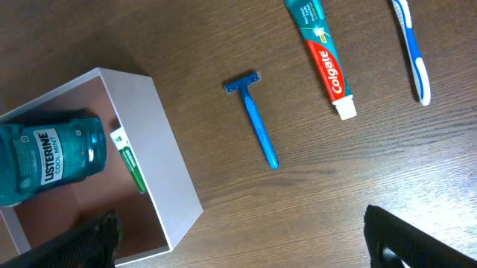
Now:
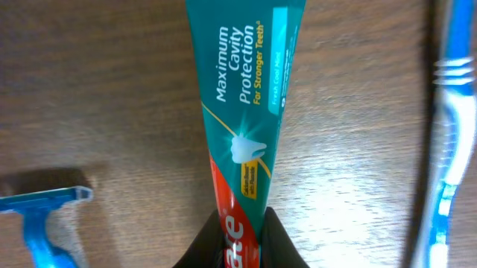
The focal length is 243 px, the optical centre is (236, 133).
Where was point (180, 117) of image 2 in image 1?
[291, 37]
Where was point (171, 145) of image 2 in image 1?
[289, 49]
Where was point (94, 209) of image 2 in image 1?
[261, 86]
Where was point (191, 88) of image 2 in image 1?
[294, 25]
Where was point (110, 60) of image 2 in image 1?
[264, 23]
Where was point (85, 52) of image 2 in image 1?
[255, 23]
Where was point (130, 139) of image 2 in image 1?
[273, 51]
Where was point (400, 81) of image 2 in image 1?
out of view
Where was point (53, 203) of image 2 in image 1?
[249, 79]
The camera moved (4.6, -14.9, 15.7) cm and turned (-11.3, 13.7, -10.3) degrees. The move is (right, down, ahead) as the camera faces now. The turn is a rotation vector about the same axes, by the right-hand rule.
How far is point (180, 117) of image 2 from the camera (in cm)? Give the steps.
Match in image 1: (291, 37)
Lens distortion: small
Corrected for the turn = (291, 37) rotated by (11.3, -13.7, 10.3) degrees = (256, -12)
Parallax in y = -12 - 117 = -129 px
Pixels from centre = -12 - 133 = -145 px
Depth = (focal length × move down - pixels from centre × move ahead) / parallax = (243 × (-14.9) - (-145) × 15.7) / (-129) = (-3620.7 - (-2276.5)) / (-129) = -1344.2 / (-129) = 10.4 cm
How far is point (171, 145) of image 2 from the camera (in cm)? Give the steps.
Match in image 1: (289, 49)
Lens distortion: small
Corrected for the turn = (289, 49) rotated by (11.3, -13.7, 10.3) degrees = (252, 1)
Parallax in y = 1 - 145 = -144 px
Pixels from centre = 1 - 133 = -132 px
Depth = (focal length × move down - pixels from centre × move ahead) / parallax = (243 × (-14.9) - (-132) × 15.7) / (-144) = (-3620.7 - (-2072.4)) / (-144) = -1548.3 / (-144) = 10.8 cm
